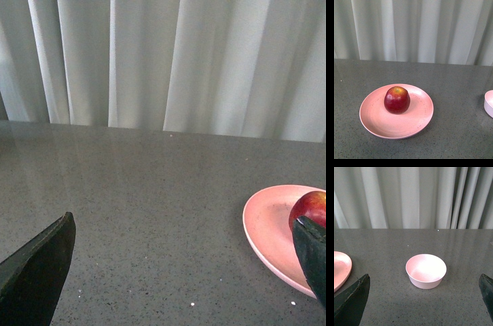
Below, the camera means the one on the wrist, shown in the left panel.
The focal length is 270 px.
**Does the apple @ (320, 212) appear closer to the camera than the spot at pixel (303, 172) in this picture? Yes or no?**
Yes

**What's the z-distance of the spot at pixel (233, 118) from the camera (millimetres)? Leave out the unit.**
703

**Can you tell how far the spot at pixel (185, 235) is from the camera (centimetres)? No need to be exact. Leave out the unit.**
42

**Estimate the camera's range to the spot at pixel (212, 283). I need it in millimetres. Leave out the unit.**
346

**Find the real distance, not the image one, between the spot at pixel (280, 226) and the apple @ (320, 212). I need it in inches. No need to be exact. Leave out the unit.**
3

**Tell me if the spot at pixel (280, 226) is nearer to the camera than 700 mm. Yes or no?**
Yes

